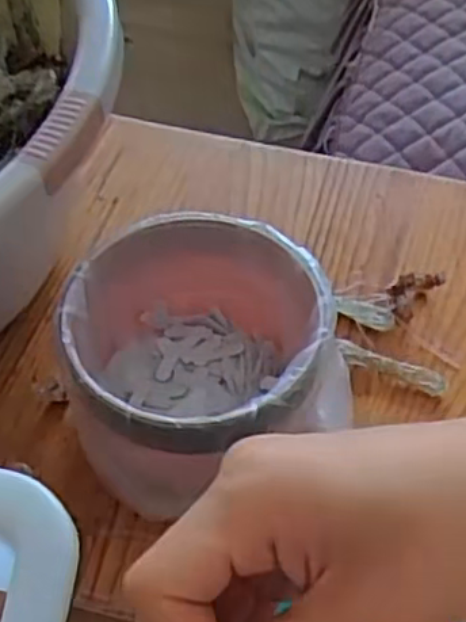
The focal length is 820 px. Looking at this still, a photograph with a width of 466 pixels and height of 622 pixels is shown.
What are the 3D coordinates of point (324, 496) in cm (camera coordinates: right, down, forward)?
(2.1, 4.3, 18.2)

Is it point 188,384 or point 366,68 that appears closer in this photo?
point 188,384

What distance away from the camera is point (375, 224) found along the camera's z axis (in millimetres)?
505

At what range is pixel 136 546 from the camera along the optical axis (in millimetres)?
377

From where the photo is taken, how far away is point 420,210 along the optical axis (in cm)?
50.9

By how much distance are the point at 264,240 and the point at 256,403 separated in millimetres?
92

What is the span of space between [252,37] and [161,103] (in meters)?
0.302

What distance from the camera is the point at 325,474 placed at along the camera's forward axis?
18.6 cm

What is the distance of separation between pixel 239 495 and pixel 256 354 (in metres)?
0.237

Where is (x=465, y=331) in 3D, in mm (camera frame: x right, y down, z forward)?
(130, 12, 459)

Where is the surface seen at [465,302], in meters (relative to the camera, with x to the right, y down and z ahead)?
(0.132, -0.003, 0.467)

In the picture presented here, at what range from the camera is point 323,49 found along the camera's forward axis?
124.8 cm

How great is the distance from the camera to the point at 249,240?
0.395 meters

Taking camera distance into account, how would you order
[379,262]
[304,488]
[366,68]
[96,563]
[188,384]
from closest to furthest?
1. [304,488]
2. [96,563]
3. [188,384]
4. [379,262]
5. [366,68]

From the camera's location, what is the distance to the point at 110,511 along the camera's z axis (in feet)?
1.262

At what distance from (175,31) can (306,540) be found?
1.452 m

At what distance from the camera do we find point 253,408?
328 mm

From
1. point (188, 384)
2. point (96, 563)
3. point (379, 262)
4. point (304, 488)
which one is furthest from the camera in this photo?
point (379, 262)

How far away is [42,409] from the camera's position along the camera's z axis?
418 mm

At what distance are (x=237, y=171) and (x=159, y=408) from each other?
194 millimetres

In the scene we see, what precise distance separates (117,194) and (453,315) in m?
0.215

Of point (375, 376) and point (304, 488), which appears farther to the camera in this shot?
point (375, 376)
